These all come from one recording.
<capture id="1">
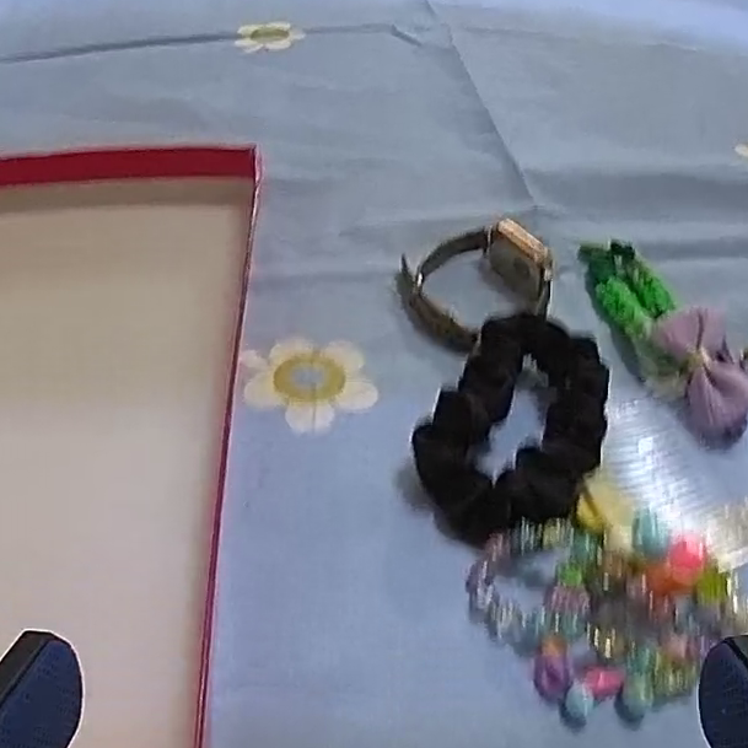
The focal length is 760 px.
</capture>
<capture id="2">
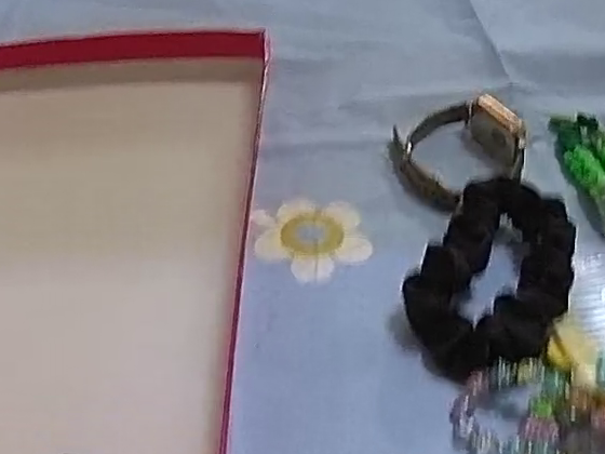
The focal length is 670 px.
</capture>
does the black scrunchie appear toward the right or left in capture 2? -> right
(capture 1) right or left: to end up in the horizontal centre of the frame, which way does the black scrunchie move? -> left
